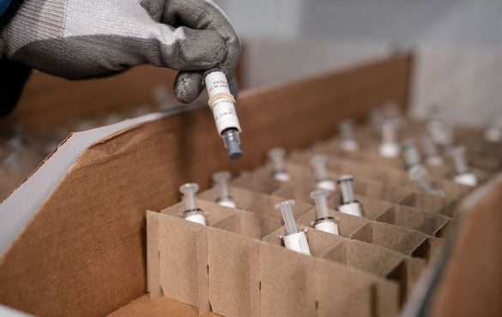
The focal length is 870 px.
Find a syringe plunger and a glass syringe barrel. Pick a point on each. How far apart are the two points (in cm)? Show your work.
Syringe plunger: pixel (287, 215), depth: about 54.3 cm
Glass syringe barrel: pixel (224, 111), depth: about 53.7 cm
Offset across the image: about 7.5 cm
Depth offset = 54.3 - 53.7 = 0.6 cm
Total distance = sqrt(offset across the image^2 + depth offset^2) = sqrt(7.5^2 + 0.6^2) = 7.5 cm
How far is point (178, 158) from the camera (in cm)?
62.5
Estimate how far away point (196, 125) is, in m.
0.642
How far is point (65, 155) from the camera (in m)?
0.539
